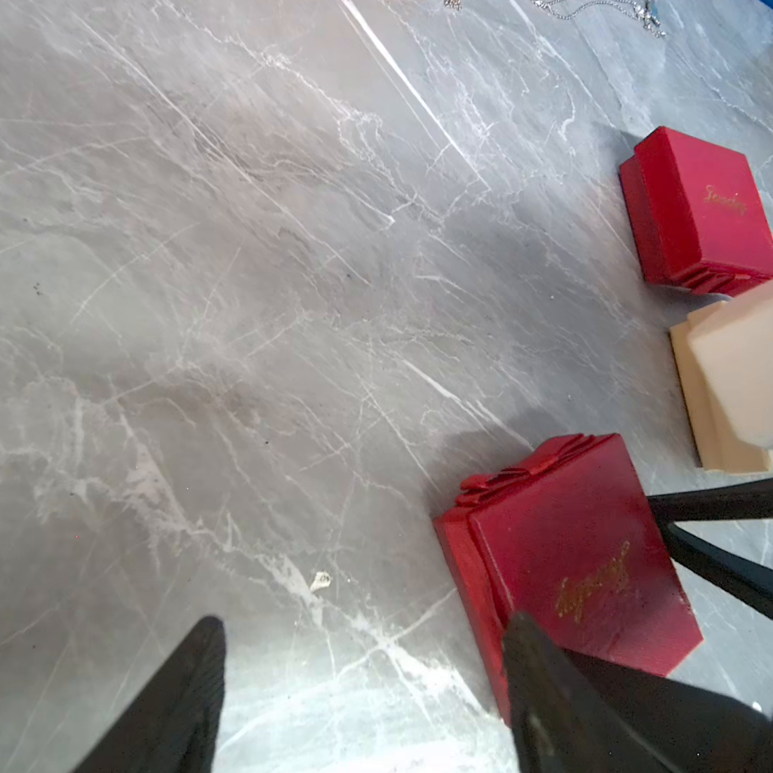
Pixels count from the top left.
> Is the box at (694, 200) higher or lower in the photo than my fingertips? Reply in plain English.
In the photo, the box at (694, 200) appears higher than the fingertips.
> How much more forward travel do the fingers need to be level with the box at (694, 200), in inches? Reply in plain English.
The along-axis distance from the fingertips to the box at (694, 200) works out to 8.8 inches.
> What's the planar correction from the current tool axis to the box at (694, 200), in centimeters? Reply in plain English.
The in-plane displacement from the gripper axis to the box at (694, 200) amounts to 19.0 centimeters to the right and 4.8 centimeters up.
